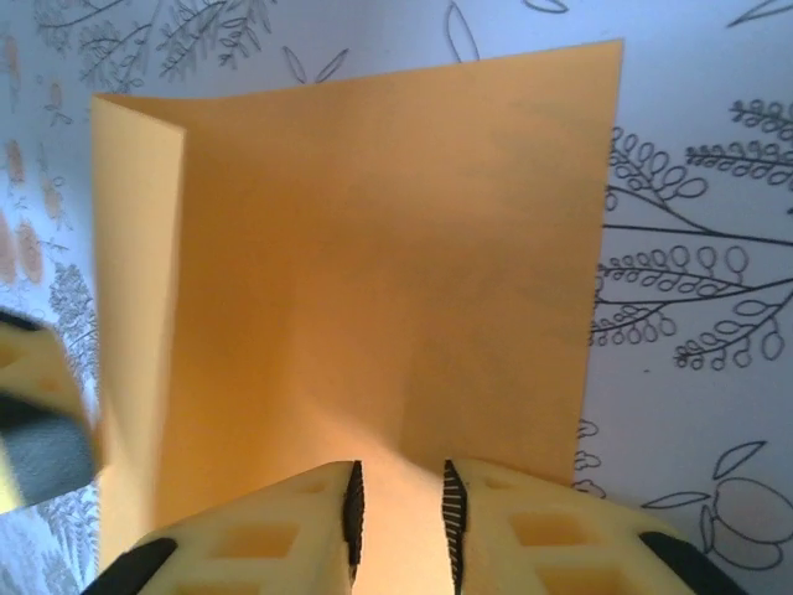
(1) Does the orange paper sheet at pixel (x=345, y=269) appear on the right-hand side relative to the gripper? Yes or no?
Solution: no
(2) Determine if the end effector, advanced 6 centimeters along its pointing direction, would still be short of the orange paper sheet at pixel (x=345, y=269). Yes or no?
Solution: no
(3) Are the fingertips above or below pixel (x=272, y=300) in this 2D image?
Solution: below
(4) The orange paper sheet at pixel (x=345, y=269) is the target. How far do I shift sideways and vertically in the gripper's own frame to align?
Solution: left: 1.3 centimeters; up: 3.4 centimeters
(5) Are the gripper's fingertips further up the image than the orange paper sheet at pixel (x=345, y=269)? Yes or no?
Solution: no
